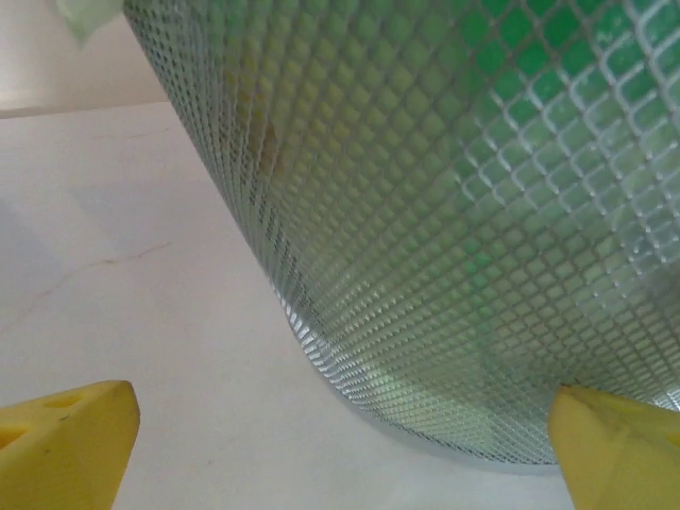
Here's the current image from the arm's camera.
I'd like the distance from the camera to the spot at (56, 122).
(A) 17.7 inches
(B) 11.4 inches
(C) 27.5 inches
A
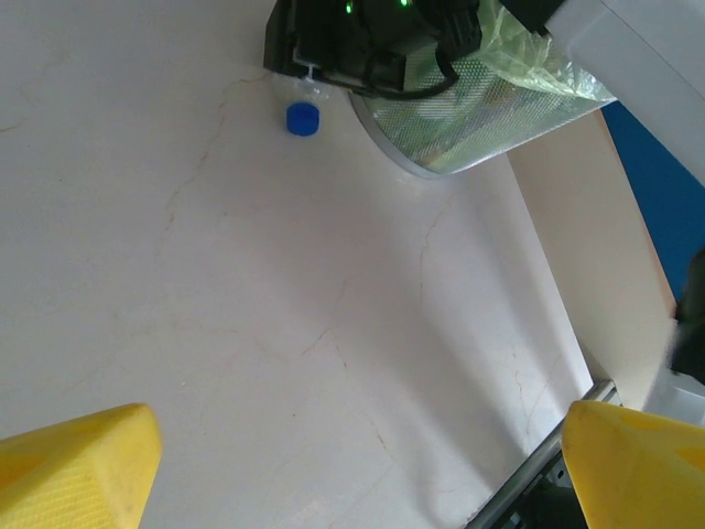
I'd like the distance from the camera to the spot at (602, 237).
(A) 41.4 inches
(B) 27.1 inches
B
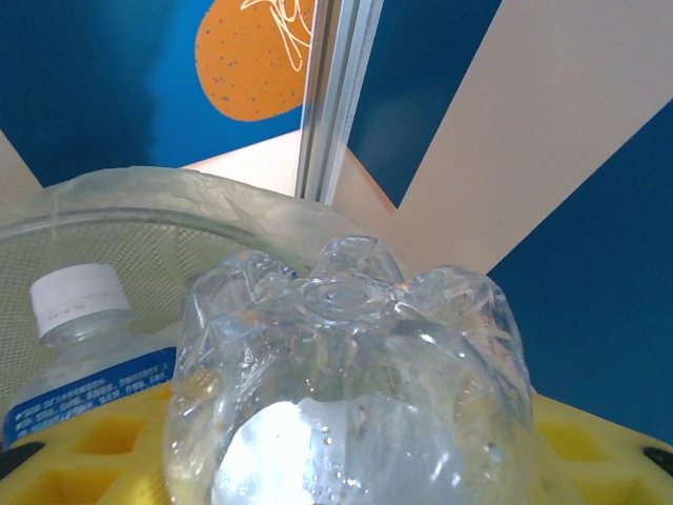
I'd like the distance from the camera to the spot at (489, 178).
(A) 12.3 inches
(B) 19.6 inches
A
